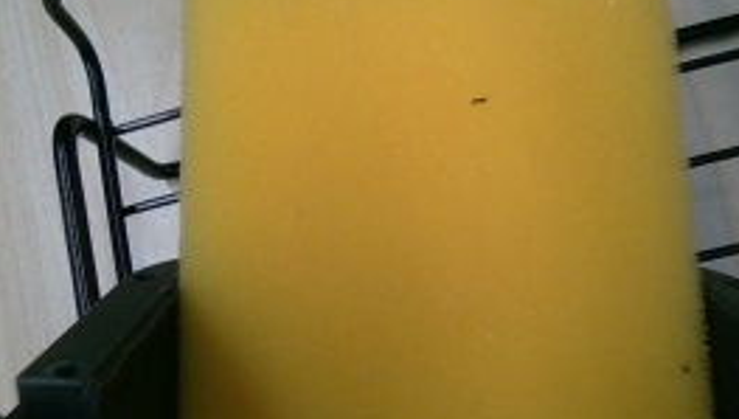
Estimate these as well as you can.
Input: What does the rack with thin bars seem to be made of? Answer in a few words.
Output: Black metal wire
Input: What distance separates the sponge seen at [434, 192] from the camera?
Output: approx. 74 mm
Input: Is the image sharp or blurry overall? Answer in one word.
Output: Blurry
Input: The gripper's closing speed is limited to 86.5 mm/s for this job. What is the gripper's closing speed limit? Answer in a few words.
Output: 86.5 mm/s
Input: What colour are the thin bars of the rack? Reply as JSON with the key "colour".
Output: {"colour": "black"}
Input: which one is more distant the spot at pixel [35, 29] or the spot at pixel [254, 223]
Output: the spot at pixel [35, 29]
